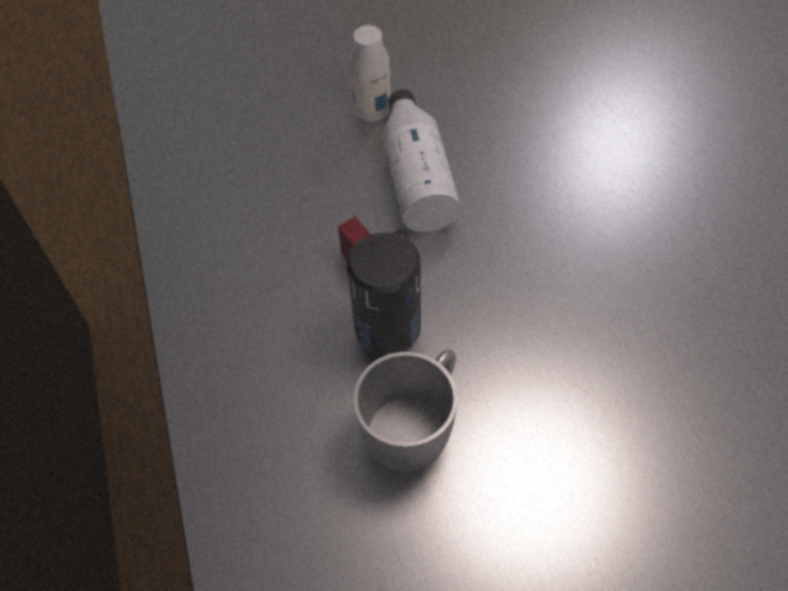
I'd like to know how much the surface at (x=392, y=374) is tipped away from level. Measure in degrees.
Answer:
86°
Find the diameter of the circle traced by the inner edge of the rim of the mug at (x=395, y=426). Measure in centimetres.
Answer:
8.3cm
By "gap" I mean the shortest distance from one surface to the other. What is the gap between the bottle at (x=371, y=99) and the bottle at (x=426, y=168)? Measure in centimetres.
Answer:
0.6cm
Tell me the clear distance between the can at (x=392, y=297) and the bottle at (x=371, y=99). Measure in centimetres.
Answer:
24.5cm
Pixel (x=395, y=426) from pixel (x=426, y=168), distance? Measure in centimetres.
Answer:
27.0cm
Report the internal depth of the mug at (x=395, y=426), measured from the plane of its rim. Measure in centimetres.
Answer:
7.4cm
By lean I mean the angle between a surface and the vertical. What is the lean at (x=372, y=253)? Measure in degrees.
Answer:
90°
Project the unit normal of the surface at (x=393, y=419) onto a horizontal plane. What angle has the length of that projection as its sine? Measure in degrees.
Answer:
0°
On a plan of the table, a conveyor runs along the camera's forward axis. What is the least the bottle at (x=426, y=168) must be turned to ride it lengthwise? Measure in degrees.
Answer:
8°
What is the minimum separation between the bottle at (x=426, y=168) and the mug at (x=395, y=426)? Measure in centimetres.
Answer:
17.2cm
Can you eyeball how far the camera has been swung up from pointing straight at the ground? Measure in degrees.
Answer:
32°
